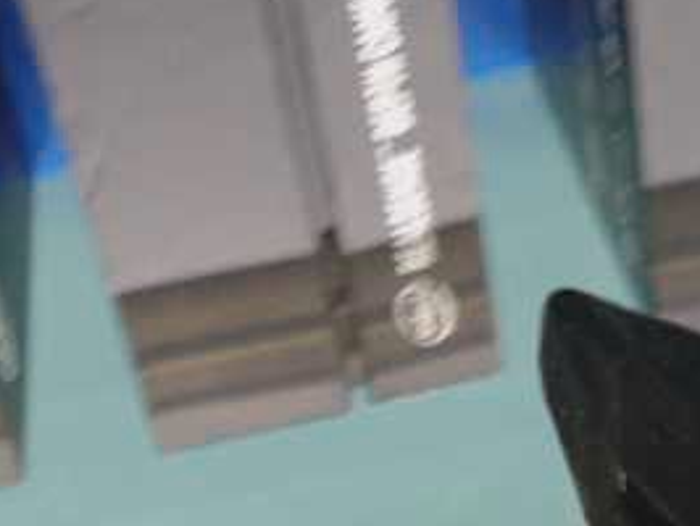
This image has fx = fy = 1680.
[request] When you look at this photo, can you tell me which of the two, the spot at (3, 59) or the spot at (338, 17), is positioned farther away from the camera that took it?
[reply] the spot at (3, 59)
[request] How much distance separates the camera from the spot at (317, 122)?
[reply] about 0.230 meters
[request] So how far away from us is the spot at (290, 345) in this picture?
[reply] about 0.248 meters
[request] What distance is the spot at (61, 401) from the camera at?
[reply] about 0.296 meters
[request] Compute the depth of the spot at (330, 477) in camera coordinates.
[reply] about 0.269 meters
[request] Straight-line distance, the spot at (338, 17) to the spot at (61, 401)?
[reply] about 0.106 meters
